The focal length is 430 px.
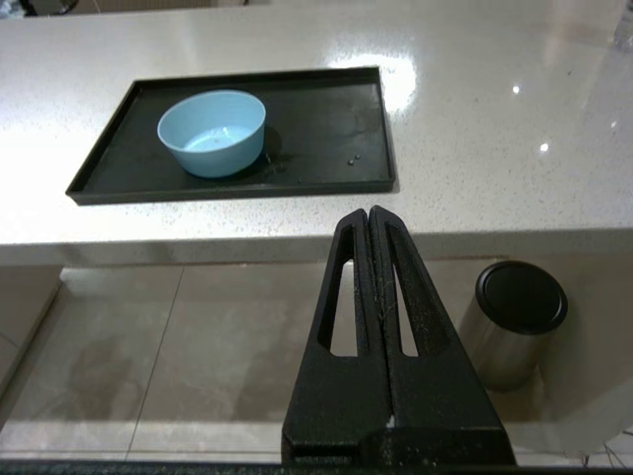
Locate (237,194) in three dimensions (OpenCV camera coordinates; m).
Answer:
(-0.086, -0.047, 0.465)

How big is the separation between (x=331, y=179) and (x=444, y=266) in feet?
3.378

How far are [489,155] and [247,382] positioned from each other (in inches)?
38.15

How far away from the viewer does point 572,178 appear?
1.484 ft

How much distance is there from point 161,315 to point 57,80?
34.28 inches

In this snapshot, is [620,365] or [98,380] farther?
[98,380]

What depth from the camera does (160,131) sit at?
487mm

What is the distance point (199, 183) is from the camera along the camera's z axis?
487 millimetres

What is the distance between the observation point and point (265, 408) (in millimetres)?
1157

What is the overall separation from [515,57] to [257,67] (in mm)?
392

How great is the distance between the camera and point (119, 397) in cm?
121.5

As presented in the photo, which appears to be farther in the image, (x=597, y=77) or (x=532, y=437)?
(x=532, y=437)

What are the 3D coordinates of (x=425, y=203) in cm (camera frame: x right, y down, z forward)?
(11.5, -3.6, 44.3)

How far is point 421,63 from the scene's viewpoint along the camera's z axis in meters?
0.633

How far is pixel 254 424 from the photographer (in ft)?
3.711

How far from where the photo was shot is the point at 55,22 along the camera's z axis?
2.740ft

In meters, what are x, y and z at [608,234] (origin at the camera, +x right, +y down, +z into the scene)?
(0.289, -0.003, 0.405)

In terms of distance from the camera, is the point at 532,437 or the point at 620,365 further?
the point at 532,437

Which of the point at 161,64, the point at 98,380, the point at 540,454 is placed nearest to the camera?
the point at 161,64

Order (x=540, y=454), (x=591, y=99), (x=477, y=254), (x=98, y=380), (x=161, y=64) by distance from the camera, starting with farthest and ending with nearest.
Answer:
1. (x=98, y=380)
2. (x=540, y=454)
3. (x=161, y=64)
4. (x=591, y=99)
5. (x=477, y=254)

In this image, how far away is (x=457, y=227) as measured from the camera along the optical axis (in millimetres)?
418

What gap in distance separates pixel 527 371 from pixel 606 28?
780 millimetres

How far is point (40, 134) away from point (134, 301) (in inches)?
37.41
